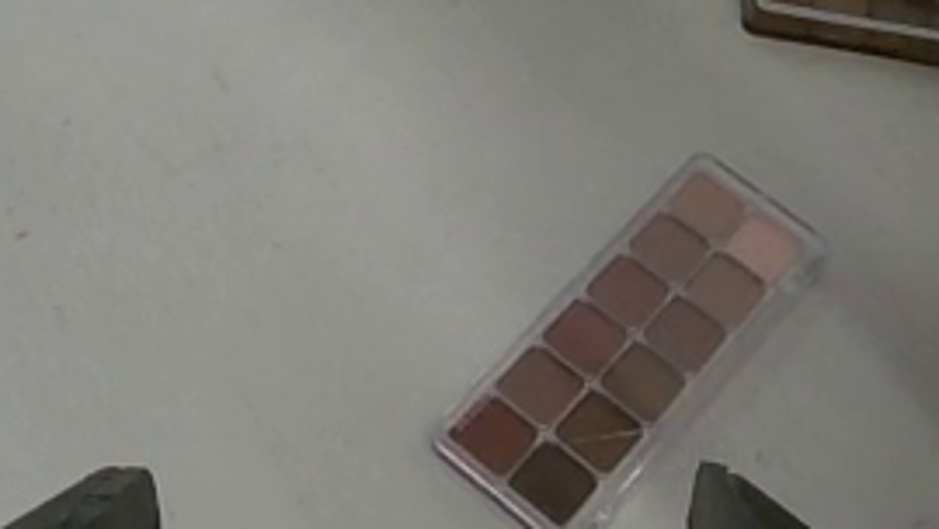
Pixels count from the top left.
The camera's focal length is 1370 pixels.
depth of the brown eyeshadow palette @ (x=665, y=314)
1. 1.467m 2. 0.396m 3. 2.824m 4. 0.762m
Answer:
2.
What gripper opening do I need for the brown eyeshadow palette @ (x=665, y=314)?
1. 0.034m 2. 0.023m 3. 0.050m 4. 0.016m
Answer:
3.
